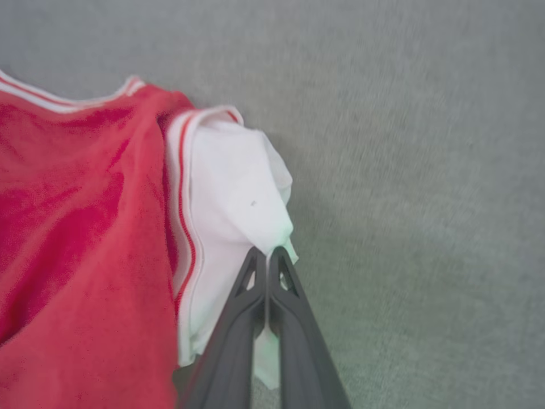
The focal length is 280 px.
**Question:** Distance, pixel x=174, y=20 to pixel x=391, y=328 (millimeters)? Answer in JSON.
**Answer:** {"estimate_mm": 219}

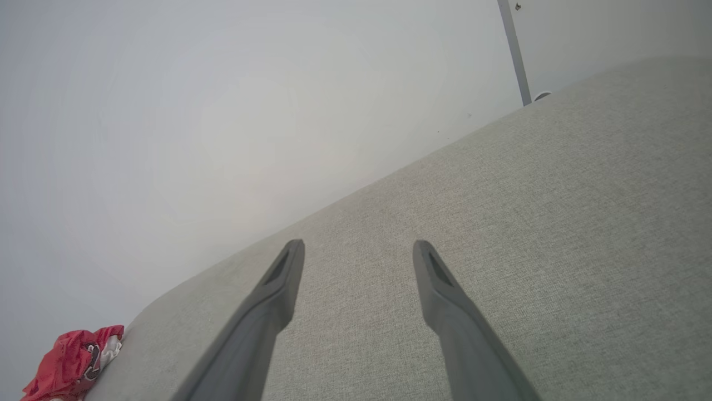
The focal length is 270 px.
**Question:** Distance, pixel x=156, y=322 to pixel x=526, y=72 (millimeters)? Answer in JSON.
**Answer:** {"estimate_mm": 858}

